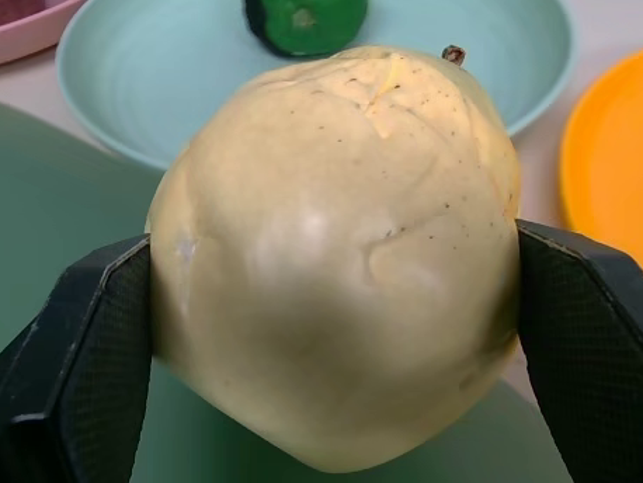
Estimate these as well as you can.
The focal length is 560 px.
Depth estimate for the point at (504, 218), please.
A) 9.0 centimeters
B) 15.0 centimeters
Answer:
A
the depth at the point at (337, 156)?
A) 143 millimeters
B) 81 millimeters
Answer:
B
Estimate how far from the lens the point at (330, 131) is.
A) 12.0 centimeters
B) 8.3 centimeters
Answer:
B
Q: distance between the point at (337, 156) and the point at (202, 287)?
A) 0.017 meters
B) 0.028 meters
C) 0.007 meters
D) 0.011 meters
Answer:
B
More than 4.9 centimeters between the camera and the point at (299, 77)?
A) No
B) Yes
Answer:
B
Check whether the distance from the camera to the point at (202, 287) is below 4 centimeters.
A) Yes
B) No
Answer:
B
